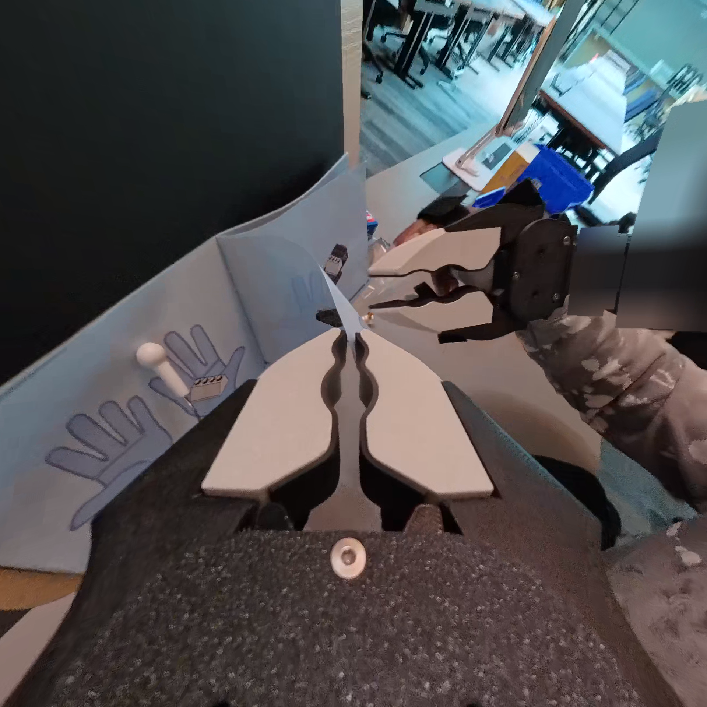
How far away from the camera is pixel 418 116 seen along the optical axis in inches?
117.56

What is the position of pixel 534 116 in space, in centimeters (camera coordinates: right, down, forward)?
(170.6, -223.3, 279.1)

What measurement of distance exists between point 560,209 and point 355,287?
128.0 cm

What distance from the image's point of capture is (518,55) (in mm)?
4974

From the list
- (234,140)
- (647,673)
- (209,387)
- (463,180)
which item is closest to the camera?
(647,673)

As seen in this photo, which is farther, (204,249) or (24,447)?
(204,249)

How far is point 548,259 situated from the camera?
212 millimetres

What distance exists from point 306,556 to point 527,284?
230mm

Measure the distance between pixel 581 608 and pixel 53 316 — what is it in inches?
5.69

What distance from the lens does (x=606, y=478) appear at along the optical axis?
160.8 cm

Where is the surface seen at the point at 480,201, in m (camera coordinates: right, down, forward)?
(0.313, -0.375, 0.731)

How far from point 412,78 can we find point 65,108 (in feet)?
14.716

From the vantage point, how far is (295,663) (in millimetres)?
39

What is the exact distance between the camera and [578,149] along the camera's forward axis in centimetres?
241.8

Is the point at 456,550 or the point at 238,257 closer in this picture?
the point at 456,550

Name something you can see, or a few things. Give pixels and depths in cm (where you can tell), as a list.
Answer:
- blue bin [555, 179]: 108.5 cm
- clear bag [379, 245]
- dark panel [153, 115]: 10.0 cm
- light blue instruction booklet [267, 275]: 16.4 cm
- white knobbed clip [153, 355]: 12.2 cm

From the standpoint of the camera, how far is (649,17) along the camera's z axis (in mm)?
3799

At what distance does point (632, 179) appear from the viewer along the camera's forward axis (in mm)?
3471
